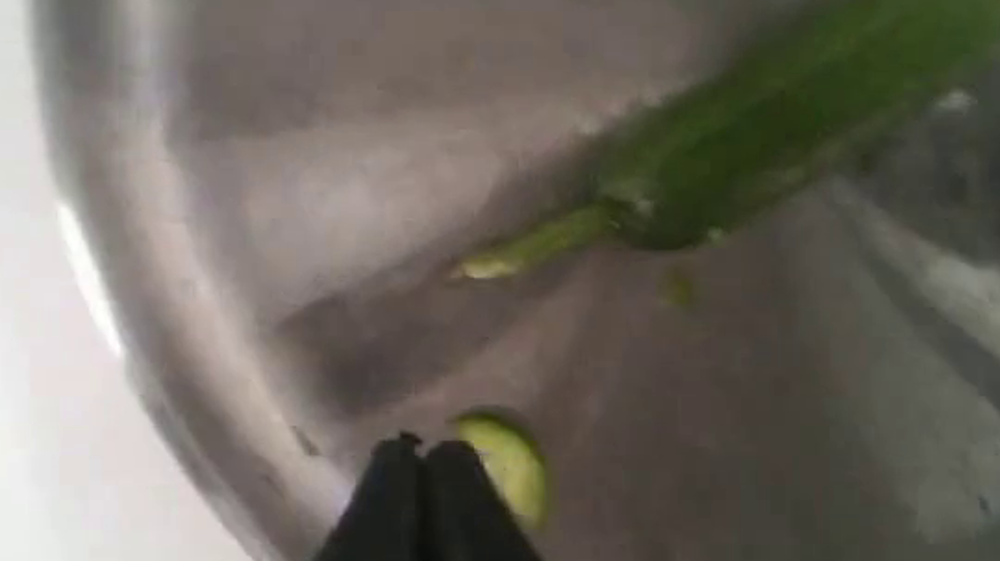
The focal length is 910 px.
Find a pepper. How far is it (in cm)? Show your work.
Position in the image: (784, 112)
Edge pixels: (700, 84), (777, 202)
Size in pixels = √((777 − 700)² + (202 − 84)²) = 141 px
True size ≈ 2.8 cm
Depth = focal length × true size ÷ size in pixels = 910 × 2.8 ÷ 141 = 18.1 cm
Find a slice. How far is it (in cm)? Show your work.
Position in the image: (510, 465)
Edge pixels: (479, 415), (545, 511)
Size in pixels = √((545 − 479)² + (511 − 415)²) = 116 px
True size ≈ 2.3 cm
Depth = focal length × true size ÷ size in pixels = 910 × 2.3 ÷ 116 = 18.0 cm
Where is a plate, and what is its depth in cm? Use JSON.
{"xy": [378, 86], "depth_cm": 17.5}
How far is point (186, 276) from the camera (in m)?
0.170
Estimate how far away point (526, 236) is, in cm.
17.8
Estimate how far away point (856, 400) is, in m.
0.189
